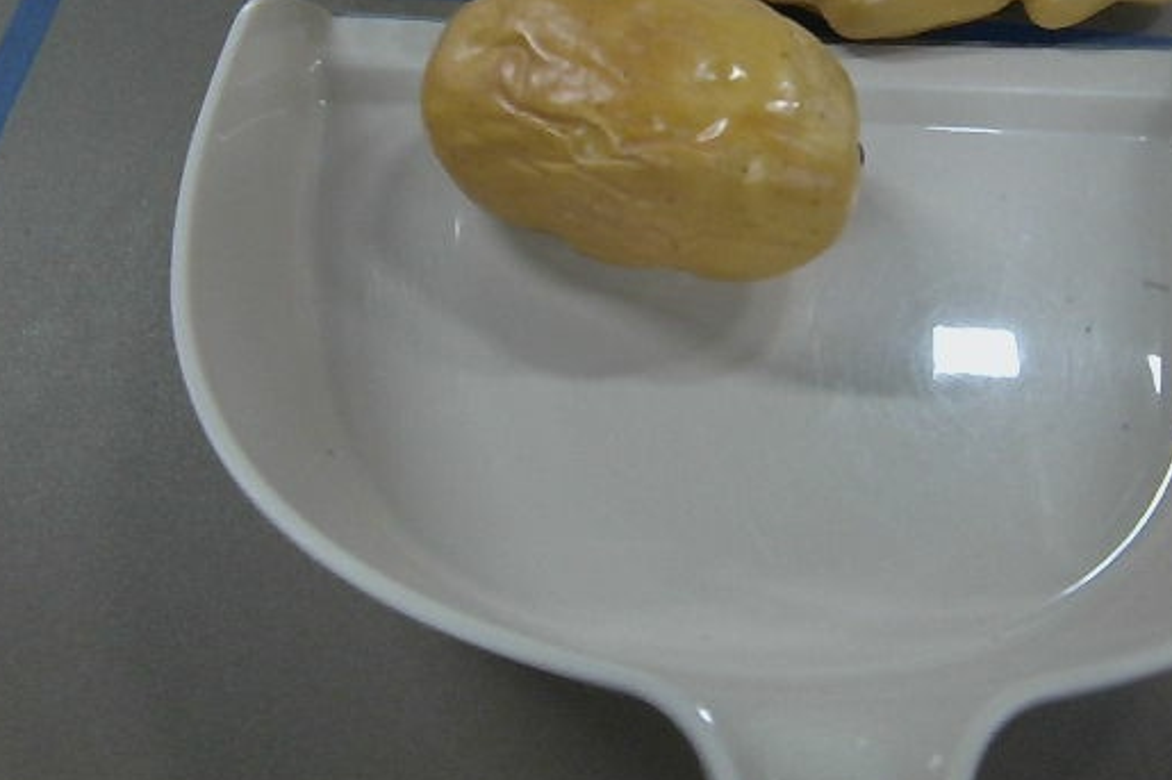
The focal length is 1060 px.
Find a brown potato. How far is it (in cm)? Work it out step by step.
Pixel: (631, 110)
Edge pixels: (446, 28), (852, 200)
Size in pixels = √((852 - 446)² + (200 - 28)²) = 441 px
True size ≈ 8.7 cm
Depth = focal length · true size / size in pixels = 1060 · 8.7 / 441 = 20.9 cm
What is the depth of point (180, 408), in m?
0.224
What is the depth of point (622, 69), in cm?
19.6
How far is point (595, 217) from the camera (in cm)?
20.4
